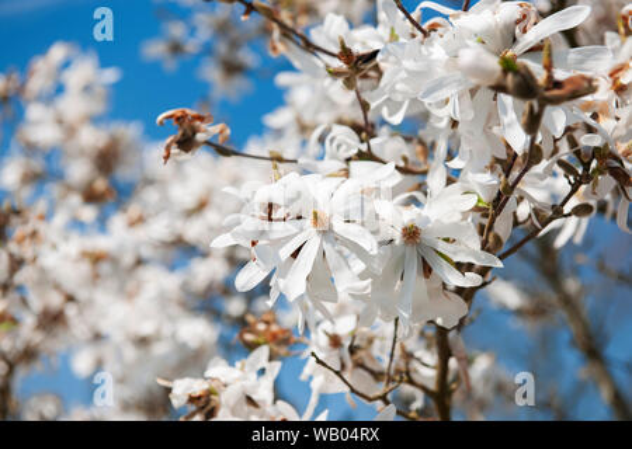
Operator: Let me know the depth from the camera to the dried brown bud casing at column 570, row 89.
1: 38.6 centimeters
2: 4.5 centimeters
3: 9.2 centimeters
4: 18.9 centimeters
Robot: 1: 38.6 centimeters
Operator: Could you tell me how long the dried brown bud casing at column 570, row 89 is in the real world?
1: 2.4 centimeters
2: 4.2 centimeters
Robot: 1: 2.4 centimeters
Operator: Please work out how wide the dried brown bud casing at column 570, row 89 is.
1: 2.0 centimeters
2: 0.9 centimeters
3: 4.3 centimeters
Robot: 2: 0.9 centimeters
